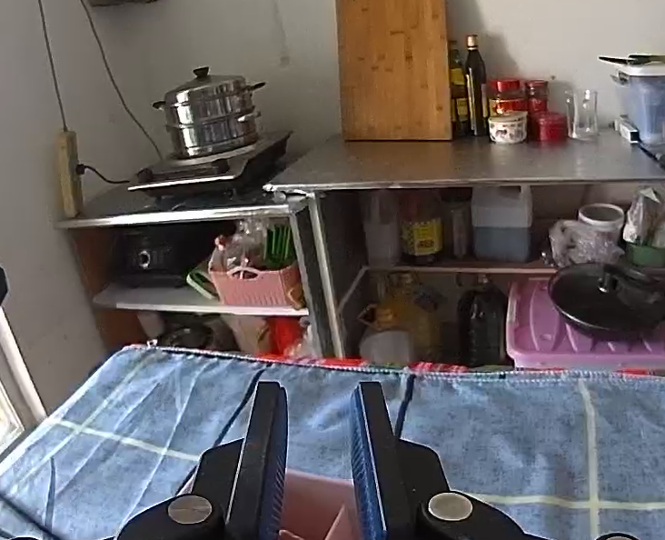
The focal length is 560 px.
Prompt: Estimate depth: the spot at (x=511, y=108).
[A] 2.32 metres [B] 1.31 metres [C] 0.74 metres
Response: [B] 1.31 metres

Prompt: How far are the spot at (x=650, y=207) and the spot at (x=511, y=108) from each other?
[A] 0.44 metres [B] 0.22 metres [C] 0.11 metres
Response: [A] 0.44 metres

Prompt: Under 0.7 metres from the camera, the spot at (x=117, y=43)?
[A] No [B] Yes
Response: [A] No

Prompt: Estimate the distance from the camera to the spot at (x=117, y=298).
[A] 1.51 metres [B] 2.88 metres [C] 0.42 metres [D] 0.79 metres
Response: [A] 1.51 metres

